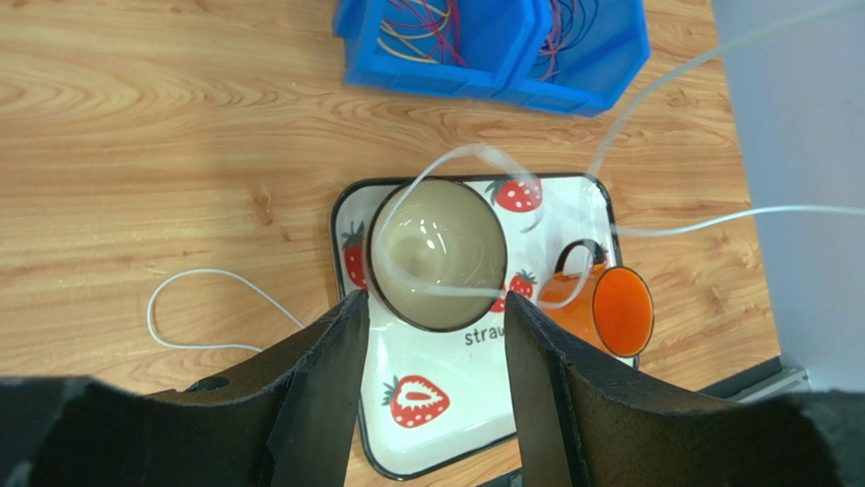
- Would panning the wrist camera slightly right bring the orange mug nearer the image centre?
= yes
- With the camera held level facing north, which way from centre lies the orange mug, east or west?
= east
